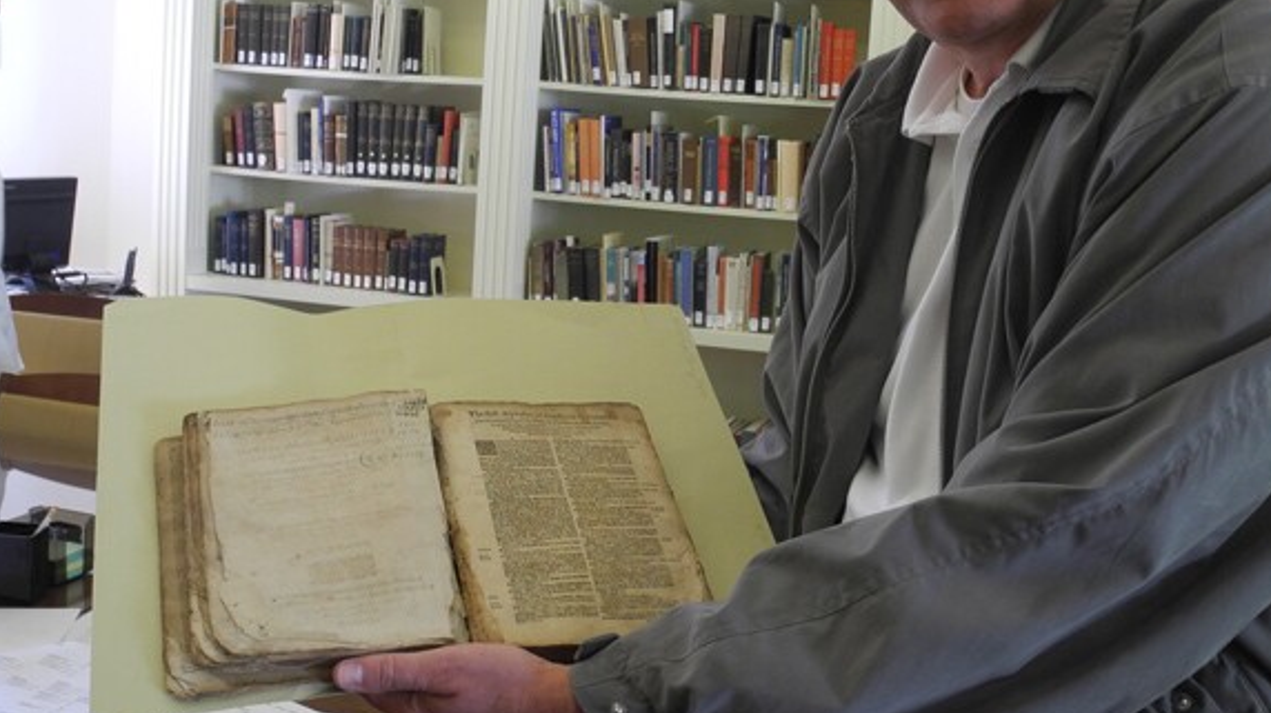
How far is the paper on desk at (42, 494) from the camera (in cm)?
230.9
